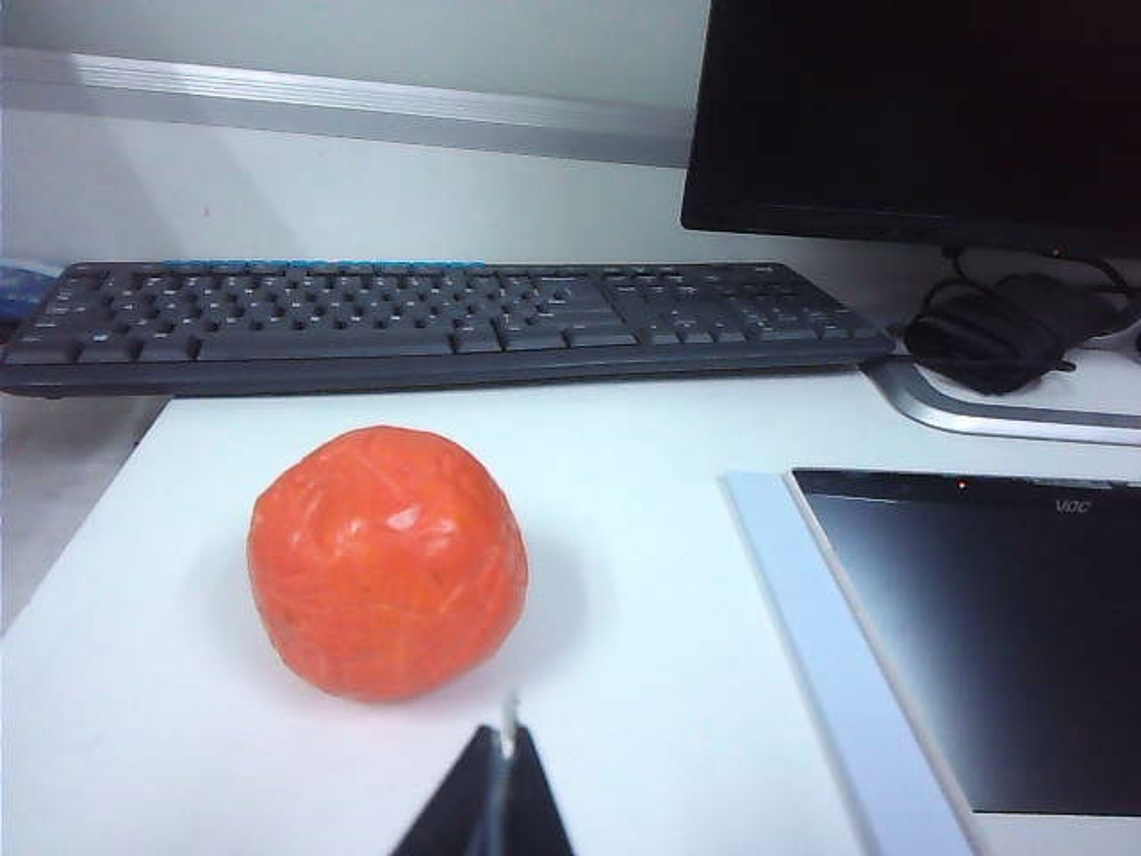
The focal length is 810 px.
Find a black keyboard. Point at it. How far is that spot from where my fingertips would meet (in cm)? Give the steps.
Where the fingertips would meet: pixel (506, 754), depth ≈ 9.5 cm
Black keyboard: pixel (446, 320), depth ≈ 41.4 cm
Ahead = object depth - fingertip depth = 41.4 - 9.5 = 31.9 cm
Right of the fingertips ≈ -6.2 cm
Down from the fingertips ≈ -9.4 cm
Straight-line distance = sqrt(ahead^2 + right^2 + down^2) = sqrt(31.9^2 + (-6.2)^2 + (-9.4)^2) = 33.8 cm
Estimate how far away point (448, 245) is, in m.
0.580
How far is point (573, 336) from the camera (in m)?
0.412
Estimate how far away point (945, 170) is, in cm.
39.6
